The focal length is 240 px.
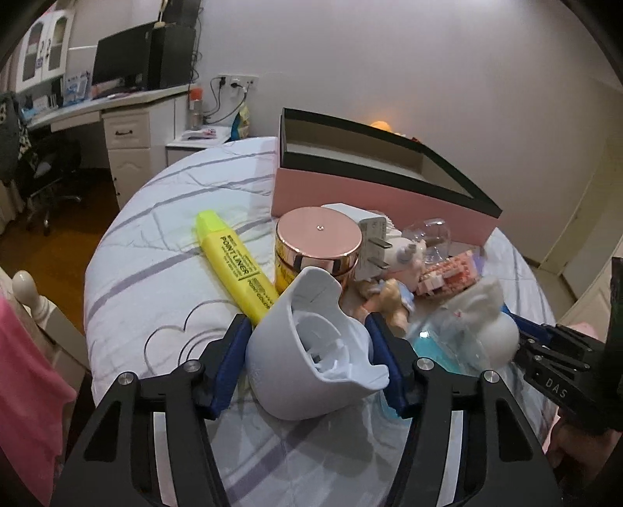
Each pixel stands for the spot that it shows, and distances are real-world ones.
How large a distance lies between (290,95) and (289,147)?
1.12 meters

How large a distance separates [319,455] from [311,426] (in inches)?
0.59

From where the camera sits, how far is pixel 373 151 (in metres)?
0.39

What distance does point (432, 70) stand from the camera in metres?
0.97

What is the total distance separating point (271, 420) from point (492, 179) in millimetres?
2097

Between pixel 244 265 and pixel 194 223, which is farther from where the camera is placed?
pixel 194 223

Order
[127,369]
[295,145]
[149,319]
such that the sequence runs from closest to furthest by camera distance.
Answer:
[127,369] < [149,319] < [295,145]

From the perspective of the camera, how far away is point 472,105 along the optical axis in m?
1.06

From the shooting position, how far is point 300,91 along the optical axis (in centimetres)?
114.4

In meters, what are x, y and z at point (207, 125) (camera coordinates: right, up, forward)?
(-0.601, 0.801, 1.225)

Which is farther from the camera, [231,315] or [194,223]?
[194,223]

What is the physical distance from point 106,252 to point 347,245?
171mm

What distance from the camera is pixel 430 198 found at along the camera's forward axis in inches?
8.13

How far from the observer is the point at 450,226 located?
234 millimetres

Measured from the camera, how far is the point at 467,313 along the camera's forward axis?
0.408ft

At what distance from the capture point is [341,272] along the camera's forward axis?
0.378ft

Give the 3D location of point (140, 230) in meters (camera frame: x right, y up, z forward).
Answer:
(-0.129, 0.020, 0.155)
